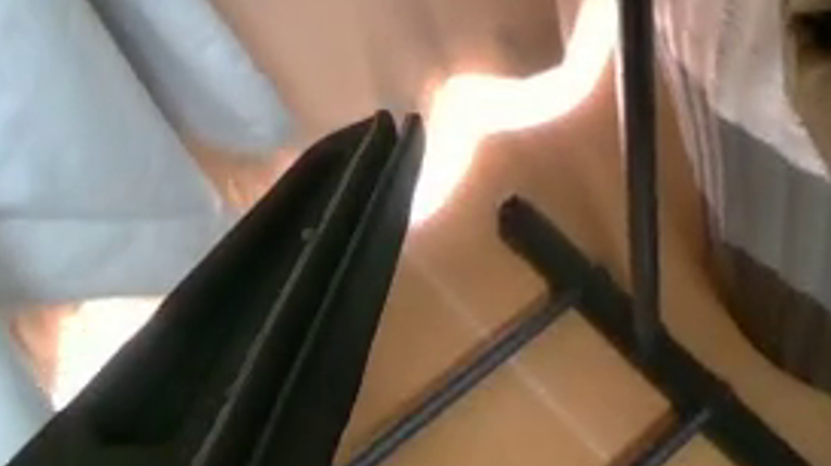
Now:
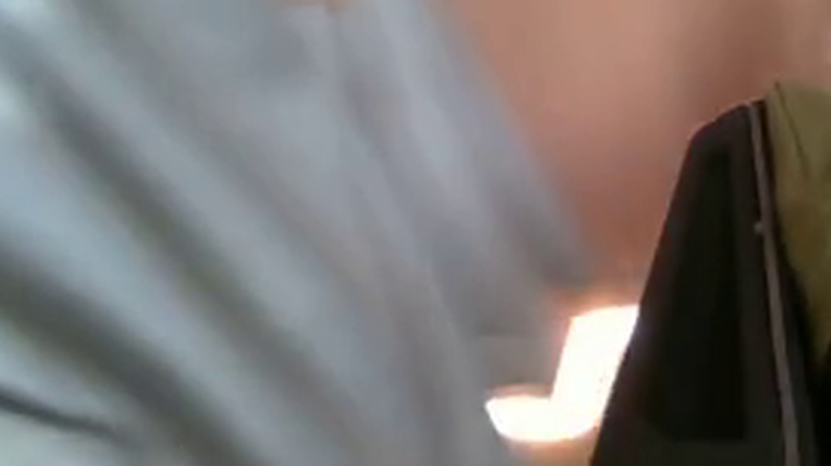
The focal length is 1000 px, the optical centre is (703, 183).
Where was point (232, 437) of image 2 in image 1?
out of view
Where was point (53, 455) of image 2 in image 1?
out of view
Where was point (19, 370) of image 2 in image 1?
out of view
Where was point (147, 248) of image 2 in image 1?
out of view
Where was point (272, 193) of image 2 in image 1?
out of view
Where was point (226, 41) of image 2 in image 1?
out of view
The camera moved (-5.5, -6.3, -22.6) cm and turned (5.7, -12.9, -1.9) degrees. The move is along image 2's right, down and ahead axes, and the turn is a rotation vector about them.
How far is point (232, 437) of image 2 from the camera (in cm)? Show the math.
Match in image 1: out of view, so can't triangulate
Depth ≈ 37.2 cm
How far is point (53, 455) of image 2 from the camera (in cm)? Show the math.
Match in image 1: out of view, so can't triangulate
Depth ≈ 27.8 cm
